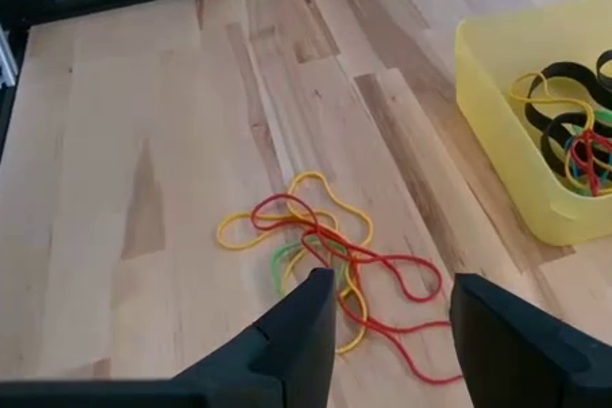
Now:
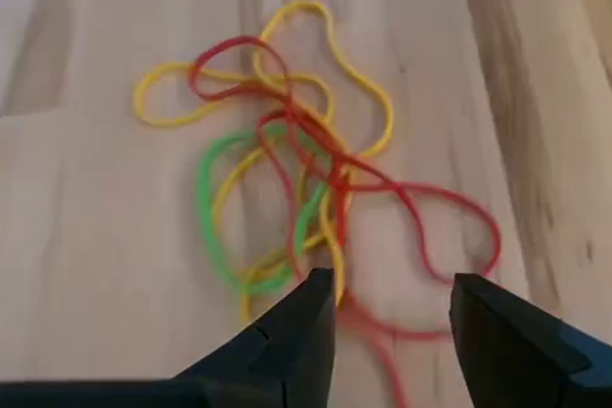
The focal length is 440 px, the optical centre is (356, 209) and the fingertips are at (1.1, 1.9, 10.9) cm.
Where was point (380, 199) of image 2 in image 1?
[375, 266]
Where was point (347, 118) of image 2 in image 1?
[347, 228]
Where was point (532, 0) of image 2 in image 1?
[426, 158]
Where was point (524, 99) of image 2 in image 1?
[435, 206]
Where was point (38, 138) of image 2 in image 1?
[154, 268]
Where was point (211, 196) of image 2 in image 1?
[279, 281]
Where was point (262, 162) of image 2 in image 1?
[306, 258]
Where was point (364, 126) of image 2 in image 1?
[357, 231]
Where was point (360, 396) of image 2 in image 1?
[389, 368]
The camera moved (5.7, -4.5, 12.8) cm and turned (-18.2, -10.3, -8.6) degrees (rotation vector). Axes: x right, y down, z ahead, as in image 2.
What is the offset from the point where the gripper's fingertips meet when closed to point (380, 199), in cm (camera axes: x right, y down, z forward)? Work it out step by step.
Match in image 1: (375, 266)
Lens distortion: small
Without the rotation = (375, 266) rotated by (18.2, 10.3, 8.6) degrees = (458, 133)
Shift in x = 458 - 380 = 78 px
Pixels from centre = 458 - 356 = 102 px
Depth = (focal length * move right - pixels from centre * move ahead) / shift = (440 * 5.7 - 102 * 12.8) / 78 = (2508 - 1305.6) / 78 = 1202.4 / 78 = 15.4 cm
Right of the camera = (x - centre x) * depth / focal length = (380 - 356) * 15.4 / 440 = 0.8 cm
Down from the camera = (y - centre y) * depth / focal length = (199 - 209) * 15.4 / 440 = -0.3 cm
Offset = (right, down, depth) - fingertips = (0.8, -0.3, 15.4) - (1.1, 1.9, 10.9) = (-0.3, -2.2, 4.5) cm
Would closing now pinch that exact spot? no
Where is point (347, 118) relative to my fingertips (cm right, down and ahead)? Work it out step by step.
Match in image 1: (347, 228)
Lens distortion: small
Without the rotation = (347, 228) rotated by (18.2, 10.3, 8.6) degrees = (436, 89)
Shift in x = 436 - 347 = 89 px
Pixels from centre = 436 - 356 = 80 px
Depth = (focal length * move right - pixels from centre * move ahead) / shift = (440 * 5.7 - 80 * 12.8) / 89 = (2508 - 1024) / 89 = 1484 / 89 = 16.7 cm
Right of the camera = (x - centre x) * depth / focal length = (347 - 356) * 16.7 / 440 = -0.3 cm
Down from the camera = (y - centre y) * depth / focal length = (118 - 209) * 16.7 / 440 = -3.5 cm
Offset = (right, down, depth) - fingertips = (-0.3, -3.5, 16.7) - (1.1, 1.9, 10.9) = (-1.4, -5.4, 5.8) cm
Would closing now pinch that exact spot? no
